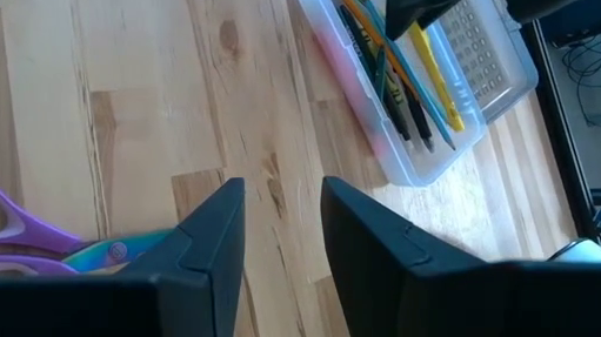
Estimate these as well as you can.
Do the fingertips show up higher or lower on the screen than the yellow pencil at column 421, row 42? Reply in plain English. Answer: The fingertips are lower in the picture.
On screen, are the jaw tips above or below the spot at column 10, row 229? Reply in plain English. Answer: The jaw tips appear above the spot at column 10, row 229 in the picture.
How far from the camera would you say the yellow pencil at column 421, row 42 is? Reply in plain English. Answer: Maybe 37.2 centimetres.
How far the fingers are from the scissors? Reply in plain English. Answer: Something like 17.4 centimetres.
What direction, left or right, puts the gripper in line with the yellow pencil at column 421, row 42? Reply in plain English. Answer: That's right.
